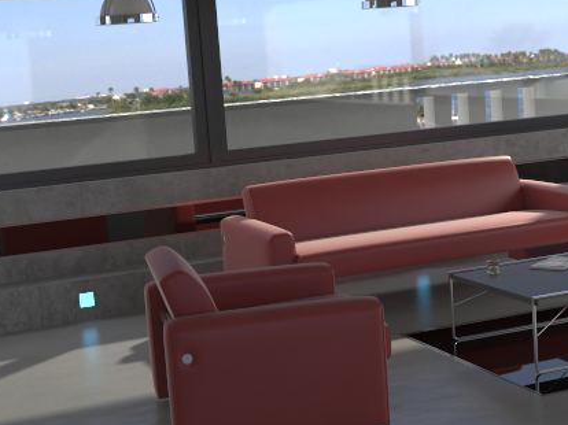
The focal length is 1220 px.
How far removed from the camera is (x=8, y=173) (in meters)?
8.97

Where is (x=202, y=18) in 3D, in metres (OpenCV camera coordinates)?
(-0.62, -1.49, 9.35)

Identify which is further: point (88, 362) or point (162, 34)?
point (162, 34)

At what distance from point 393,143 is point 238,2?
5.72 ft

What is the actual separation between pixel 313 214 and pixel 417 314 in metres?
1.13

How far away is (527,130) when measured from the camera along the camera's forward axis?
10.5 metres

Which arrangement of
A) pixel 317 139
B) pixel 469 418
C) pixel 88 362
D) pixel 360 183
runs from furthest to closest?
pixel 317 139 → pixel 360 183 → pixel 88 362 → pixel 469 418

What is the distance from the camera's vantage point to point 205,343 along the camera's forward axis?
559 centimetres

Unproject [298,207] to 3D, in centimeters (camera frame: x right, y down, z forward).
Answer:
(11, -3, 881)

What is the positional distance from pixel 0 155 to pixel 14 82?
0.54 m

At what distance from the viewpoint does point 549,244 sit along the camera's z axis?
8.64m

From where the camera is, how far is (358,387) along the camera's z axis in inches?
227

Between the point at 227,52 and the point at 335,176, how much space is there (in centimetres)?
138

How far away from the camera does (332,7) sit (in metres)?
9.82

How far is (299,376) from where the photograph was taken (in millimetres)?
5698

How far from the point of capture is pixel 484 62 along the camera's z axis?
10.4 meters

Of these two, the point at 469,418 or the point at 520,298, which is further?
the point at 520,298

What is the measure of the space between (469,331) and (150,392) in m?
2.12

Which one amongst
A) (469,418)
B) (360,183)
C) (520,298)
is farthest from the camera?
(360,183)

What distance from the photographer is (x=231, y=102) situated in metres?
9.58

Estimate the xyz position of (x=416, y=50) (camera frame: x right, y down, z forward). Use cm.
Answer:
(111, -136, 1014)

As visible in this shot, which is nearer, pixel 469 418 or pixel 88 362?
pixel 469 418

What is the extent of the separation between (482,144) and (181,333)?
5310mm
